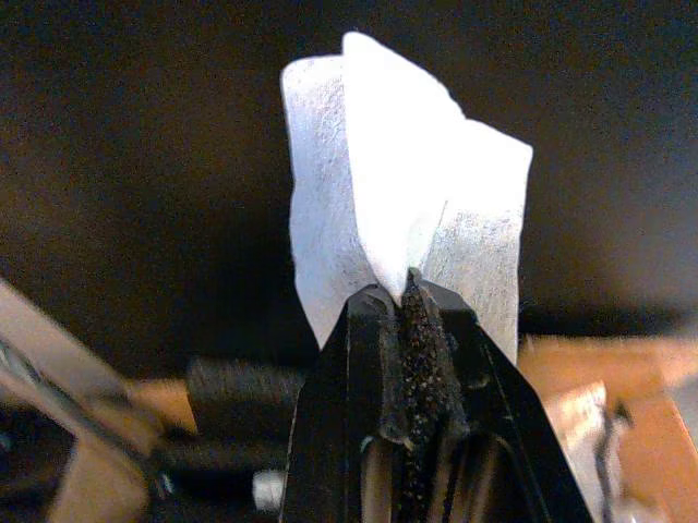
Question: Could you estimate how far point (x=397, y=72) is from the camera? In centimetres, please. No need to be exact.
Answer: 10 centimetres

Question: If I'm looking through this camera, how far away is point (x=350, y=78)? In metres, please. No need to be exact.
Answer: 0.10 metres

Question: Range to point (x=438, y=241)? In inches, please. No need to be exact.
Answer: 5 inches

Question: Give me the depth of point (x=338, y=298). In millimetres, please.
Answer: 112 millimetres

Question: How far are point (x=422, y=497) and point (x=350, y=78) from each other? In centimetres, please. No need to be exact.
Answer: 9 centimetres

